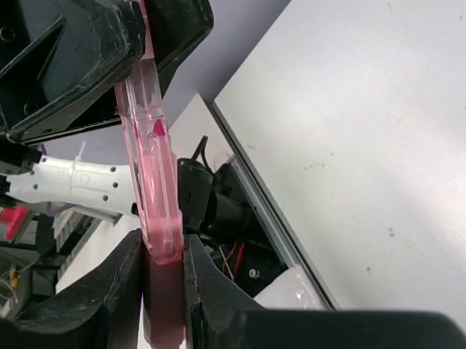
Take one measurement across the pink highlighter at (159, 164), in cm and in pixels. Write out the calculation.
True size ≈ 1.4 cm
Edge pixels: (131, 168), (175, 163)
Size in the image = √((175 − 131)² + (168 − 163)²) = 44 px
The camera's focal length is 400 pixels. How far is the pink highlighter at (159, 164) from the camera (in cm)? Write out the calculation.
Depth = focal length × true size ÷ size in the image = 400 × 1.4 ÷ 44 = 12.7 cm
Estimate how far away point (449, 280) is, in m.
0.315
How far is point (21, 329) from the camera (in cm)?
4.1
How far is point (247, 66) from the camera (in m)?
0.636
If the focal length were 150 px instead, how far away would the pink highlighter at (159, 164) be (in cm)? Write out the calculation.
Depth = focal length × true size ÷ size in the image = 150 × 1.4 ÷ 44 = 4.8 cm
